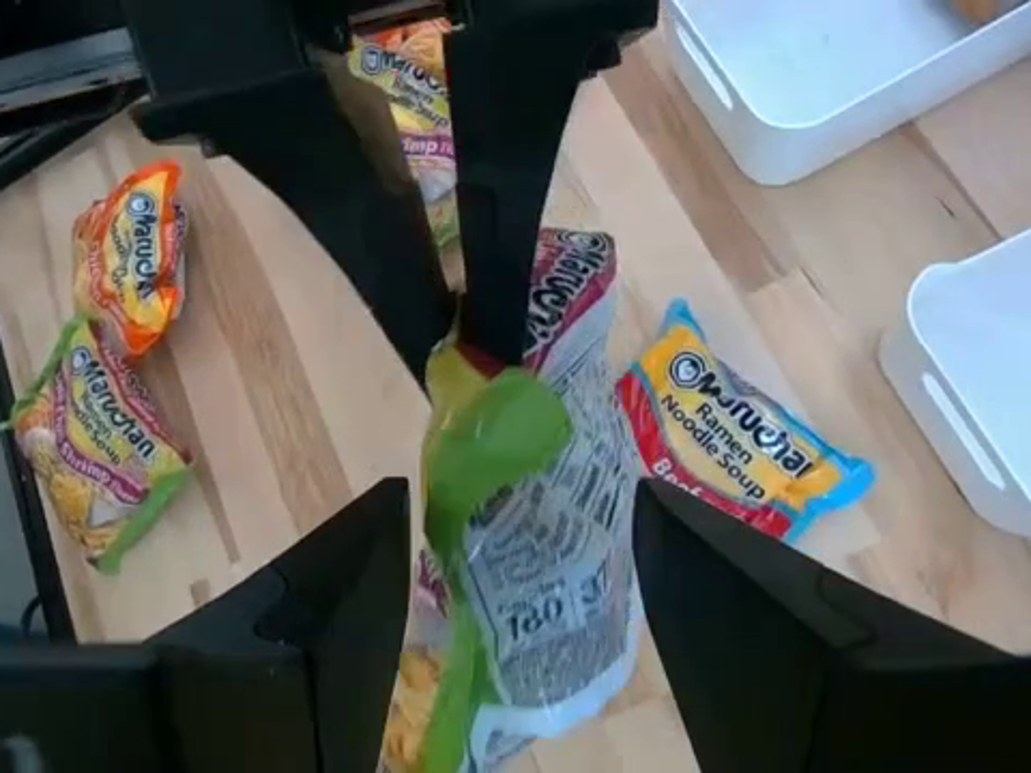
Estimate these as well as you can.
I'd like the real length of the orange beef packet, please.
A) 128 mm
B) 73 mm
A)
What's the z-distance of the orange beef packet from the camera?
A) 1022 mm
B) 4763 mm
C) 473 mm
D) 2206 mm
C)
